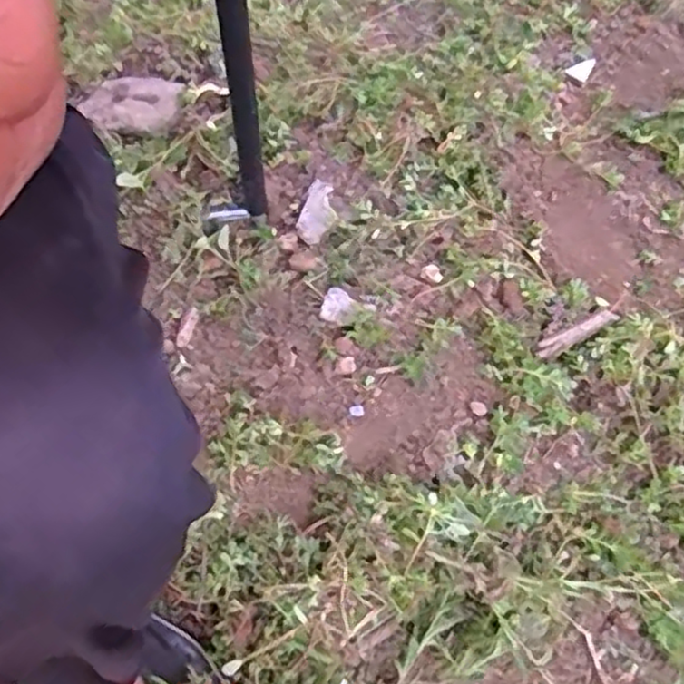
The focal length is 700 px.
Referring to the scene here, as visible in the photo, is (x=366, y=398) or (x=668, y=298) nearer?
(x=366, y=398)

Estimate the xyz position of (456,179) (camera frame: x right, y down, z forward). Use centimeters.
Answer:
(13.4, -19.1, 81.8)

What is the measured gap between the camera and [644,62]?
3.162ft

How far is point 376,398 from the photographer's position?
71.5 centimetres

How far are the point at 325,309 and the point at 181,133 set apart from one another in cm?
29.2

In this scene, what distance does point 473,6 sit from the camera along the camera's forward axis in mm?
985

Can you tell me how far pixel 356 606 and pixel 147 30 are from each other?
0.738 metres

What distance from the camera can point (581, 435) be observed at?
2.299ft

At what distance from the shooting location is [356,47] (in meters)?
0.931

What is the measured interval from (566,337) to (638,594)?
26.2 centimetres

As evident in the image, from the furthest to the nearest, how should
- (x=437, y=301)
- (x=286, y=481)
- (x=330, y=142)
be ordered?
(x=330, y=142)
(x=437, y=301)
(x=286, y=481)

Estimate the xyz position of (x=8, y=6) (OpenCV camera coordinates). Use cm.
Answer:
(-10.8, -10.8, 22.5)

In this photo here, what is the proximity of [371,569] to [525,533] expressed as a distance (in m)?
0.158

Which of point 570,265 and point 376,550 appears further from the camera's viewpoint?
point 570,265

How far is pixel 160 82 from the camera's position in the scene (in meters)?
0.865

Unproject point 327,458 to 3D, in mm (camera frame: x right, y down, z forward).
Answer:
(-15, 113, 679)

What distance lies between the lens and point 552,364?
0.729 meters

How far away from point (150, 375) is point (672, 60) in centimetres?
97.4

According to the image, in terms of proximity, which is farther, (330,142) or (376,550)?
(330,142)

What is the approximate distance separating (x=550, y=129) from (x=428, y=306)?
0.295 meters

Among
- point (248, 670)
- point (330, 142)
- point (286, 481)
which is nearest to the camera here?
point (248, 670)

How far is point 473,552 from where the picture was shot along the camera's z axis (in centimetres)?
62.2

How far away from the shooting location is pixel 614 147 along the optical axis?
2.887ft
